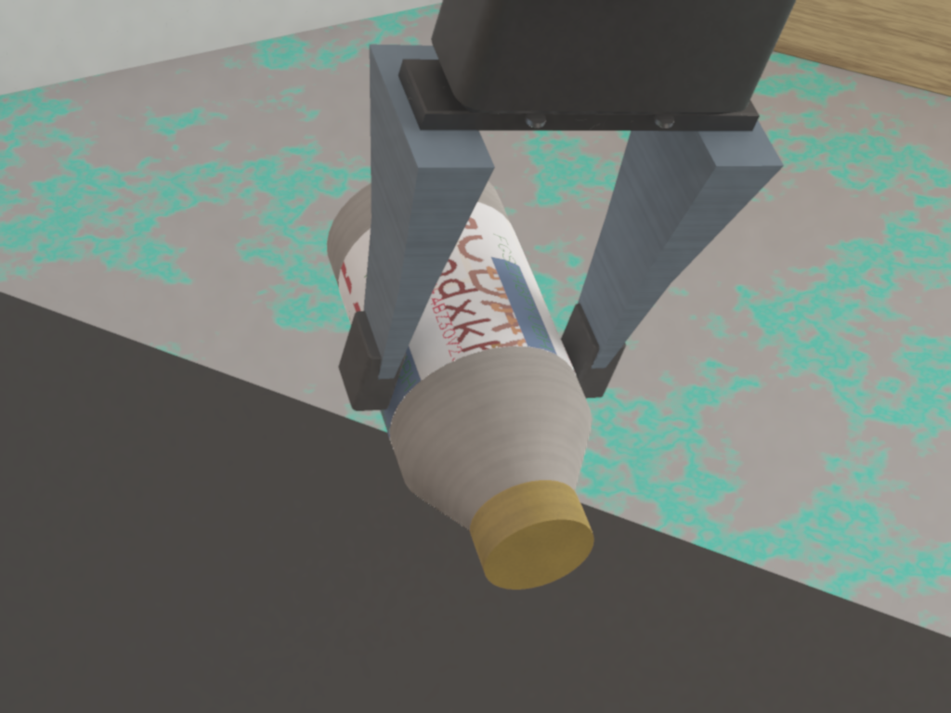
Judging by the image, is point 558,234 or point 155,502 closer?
point 155,502

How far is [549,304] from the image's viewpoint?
198.8 centimetres

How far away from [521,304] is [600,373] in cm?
3.1

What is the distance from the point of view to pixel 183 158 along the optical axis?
220.3 centimetres

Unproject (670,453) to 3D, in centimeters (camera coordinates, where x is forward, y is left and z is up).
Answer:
(181.0, -18.3, -9.1)

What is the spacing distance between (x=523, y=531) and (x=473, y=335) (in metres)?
0.057

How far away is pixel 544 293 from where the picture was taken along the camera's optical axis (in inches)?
78.85

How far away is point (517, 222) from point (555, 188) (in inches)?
3.08

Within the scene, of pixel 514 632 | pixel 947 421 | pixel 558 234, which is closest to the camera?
pixel 514 632

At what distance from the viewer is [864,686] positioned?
0.761m

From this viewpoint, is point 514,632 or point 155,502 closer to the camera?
point 514,632

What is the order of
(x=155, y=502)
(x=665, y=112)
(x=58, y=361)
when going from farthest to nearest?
(x=58, y=361), (x=155, y=502), (x=665, y=112)

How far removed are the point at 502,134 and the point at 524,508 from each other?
1774 mm

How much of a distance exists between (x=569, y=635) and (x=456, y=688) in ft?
0.176

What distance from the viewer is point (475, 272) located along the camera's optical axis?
20.84 inches

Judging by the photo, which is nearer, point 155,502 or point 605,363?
point 605,363

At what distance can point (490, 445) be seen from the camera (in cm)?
50.1

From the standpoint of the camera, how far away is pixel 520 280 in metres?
0.536

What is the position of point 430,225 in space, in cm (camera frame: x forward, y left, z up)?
(45.8, 1.1, 3.1)

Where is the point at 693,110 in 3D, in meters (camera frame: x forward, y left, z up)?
(0.460, -0.052, 0.059)

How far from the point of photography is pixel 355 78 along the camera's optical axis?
2.339 metres

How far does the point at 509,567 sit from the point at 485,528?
0.013 metres

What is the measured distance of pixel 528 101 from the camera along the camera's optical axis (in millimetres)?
442
